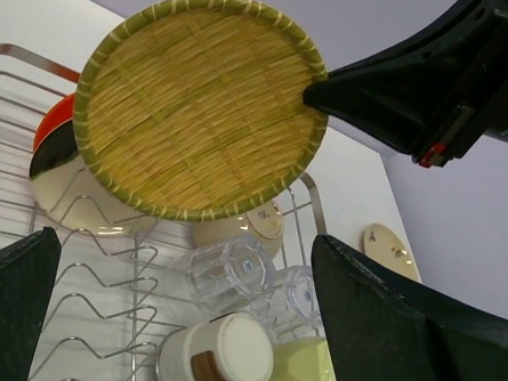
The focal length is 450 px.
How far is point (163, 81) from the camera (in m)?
0.295
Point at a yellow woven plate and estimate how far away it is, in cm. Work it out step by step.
Position in the image: (194, 126)
Edge pixels: (75, 107), (305, 107)
Span in the image = 305 - 75 = 230 px
Real span ≈ 15.6 cm
Distance = focal length * real span / span in the image = 450 * 15.6 / 230 = 30.5 cm
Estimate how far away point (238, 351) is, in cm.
37.0
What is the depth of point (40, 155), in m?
0.384
